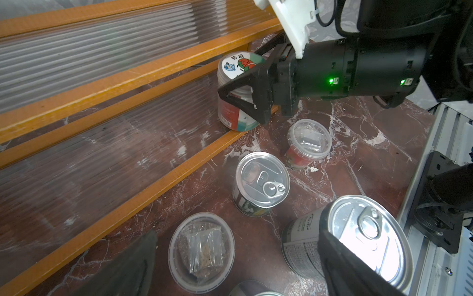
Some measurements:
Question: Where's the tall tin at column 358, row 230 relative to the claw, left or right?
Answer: right

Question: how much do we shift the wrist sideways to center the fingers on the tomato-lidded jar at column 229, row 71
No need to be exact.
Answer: left: 8 millimeters

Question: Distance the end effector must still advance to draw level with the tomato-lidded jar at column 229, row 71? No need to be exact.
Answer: 184 millimeters

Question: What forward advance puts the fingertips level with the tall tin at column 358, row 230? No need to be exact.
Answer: 42 millimeters

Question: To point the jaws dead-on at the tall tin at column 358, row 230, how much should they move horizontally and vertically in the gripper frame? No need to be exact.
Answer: right: 114 millimeters and down: 46 millimeters

